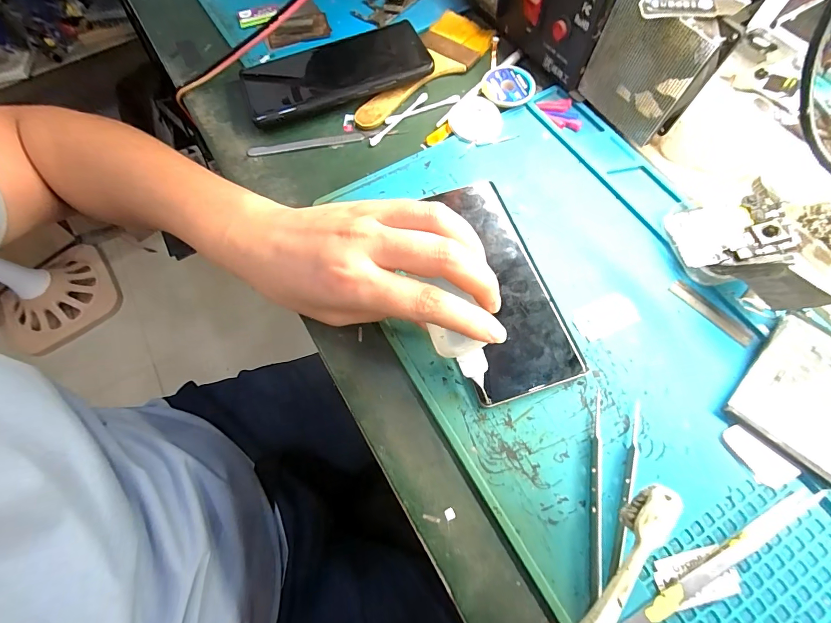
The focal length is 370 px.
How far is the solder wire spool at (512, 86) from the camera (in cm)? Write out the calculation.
Edge pixels: (481, 87), (536, 86)
True size ≈ 4.8 cm
Apparent size = √((536 − 481)² + (87 − 86)²) = 55 px
Distance = focal length × true size ÷ apparent size = 370 × 4.8 ÷ 55 = 32.3 cm
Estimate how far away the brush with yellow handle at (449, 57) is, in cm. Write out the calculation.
Edge pixels: (363, 130), (475, 22)
True size ≈ 14.6 cm
Apparent size = √((475 − 363)² + (130 − 22)²) = 156 px
Distance = focal length × true size ÷ apparent size = 370 × 14.6 ÷ 156 = 34.6 cm
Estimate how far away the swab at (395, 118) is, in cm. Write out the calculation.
Edge pixels: (369, 142), (427, 93)
True size ≈ 6.7 cm
Apparent size = √((427 − 369)² + (142 − 93)²) = 76 px
Distance = focal length × true size ÷ apparent size = 370 × 6.7 ÷ 76 = 32.6 cm
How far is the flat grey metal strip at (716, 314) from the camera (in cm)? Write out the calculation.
Edge pixels: (673, 282), (752, 342)
True size ≈ 6.7 cm
Apparent size = √((752 − 673)² + (342 − 282)²) = 99 px
Distance = focal length × true size ÷ apparent size = 370 × 6.7 ÷ 99 = 25.0 cm
